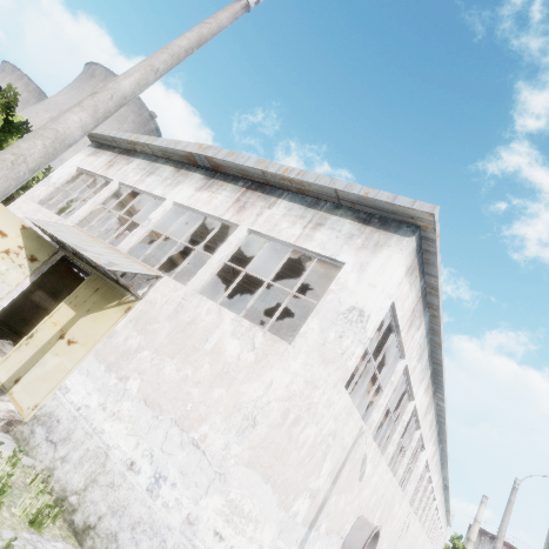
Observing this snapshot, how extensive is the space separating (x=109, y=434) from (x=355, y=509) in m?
8.75

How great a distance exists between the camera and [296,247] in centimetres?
1113

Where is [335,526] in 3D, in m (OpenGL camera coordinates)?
(1.91, -7.53, -12.15)

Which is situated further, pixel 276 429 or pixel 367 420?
pixel 367 420

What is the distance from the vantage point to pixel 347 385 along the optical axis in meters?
30.5

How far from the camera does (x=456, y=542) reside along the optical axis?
79679 mm

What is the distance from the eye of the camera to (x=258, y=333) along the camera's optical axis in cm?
970

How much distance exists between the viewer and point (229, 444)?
834 cm

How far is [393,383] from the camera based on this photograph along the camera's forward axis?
12486 millimetres

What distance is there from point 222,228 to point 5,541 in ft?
48.1

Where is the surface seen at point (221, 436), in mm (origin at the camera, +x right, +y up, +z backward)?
(-1079, -3381, -8508)

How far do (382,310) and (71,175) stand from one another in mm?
17265

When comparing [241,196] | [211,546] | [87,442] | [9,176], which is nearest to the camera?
[9,176]

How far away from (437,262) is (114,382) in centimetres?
937

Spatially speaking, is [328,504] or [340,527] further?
[340,527]

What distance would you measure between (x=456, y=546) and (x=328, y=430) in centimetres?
9340

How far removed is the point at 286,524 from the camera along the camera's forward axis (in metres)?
9.02

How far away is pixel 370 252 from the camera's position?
9.93 metres

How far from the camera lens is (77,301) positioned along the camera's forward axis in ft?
42.2

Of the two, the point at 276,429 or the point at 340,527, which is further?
the point at 340,527

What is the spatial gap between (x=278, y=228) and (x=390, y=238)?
3.54m

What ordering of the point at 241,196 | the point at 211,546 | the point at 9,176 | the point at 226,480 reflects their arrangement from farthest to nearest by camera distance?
the point at 241,196 > the point at 226,480 > the point at 211,546 > the point at 9,176

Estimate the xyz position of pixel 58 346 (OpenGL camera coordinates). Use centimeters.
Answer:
(-630, -202, -1191)
